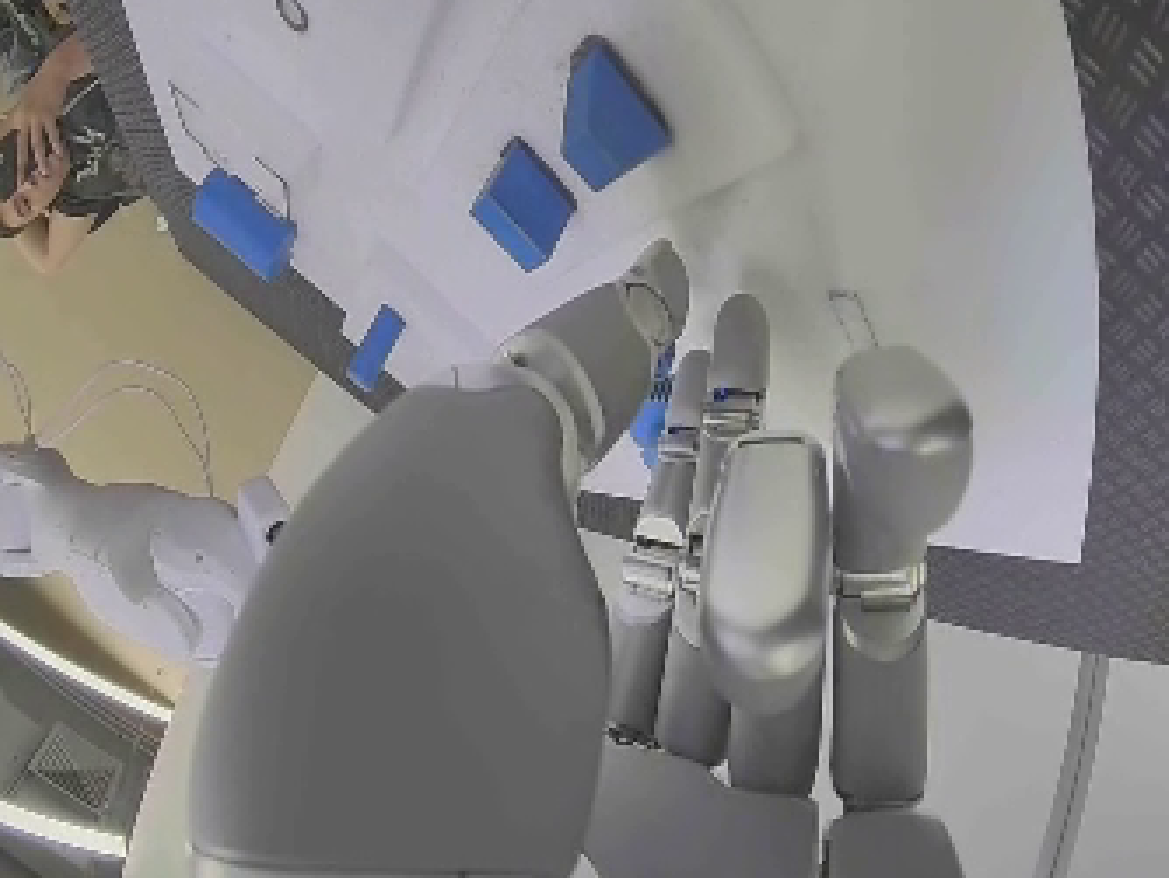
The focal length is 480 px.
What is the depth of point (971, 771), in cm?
51.0
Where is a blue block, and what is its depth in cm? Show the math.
Position in the image: (614, 124)
Endpoints: (571, 82), (635, 165)
Span in pixels = √((635 − 571)² + (165 − 82)²) = 105 px
Real span ≈ 1.9 cm
Depth = focal length × real span / span in pixels = 480 × 1.9 / 105 = 8.7 cm
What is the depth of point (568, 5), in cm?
7.6
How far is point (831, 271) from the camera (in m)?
0.10
